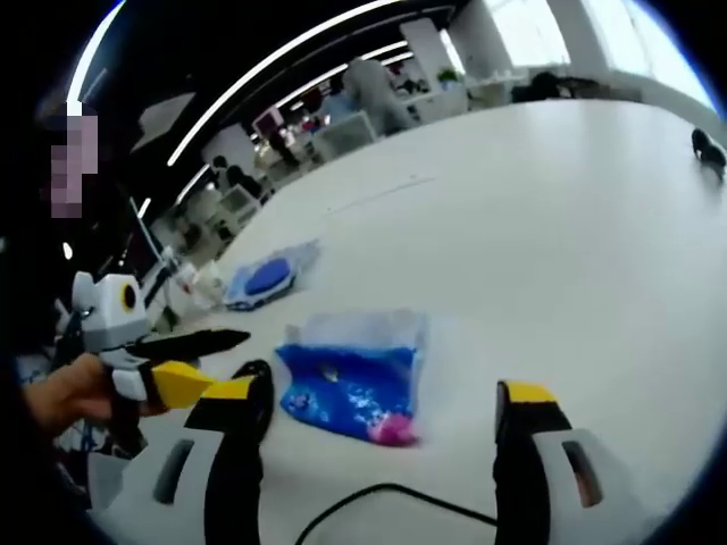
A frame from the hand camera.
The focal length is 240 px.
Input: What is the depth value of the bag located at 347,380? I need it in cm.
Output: 18.4 cm
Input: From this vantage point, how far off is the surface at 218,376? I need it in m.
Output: 0.284 m
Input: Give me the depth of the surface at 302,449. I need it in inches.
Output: 6.4 in
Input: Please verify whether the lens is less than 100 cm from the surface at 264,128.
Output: no
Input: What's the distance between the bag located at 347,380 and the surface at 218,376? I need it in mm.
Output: 241 mm
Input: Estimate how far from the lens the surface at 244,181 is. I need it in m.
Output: 2.448 m
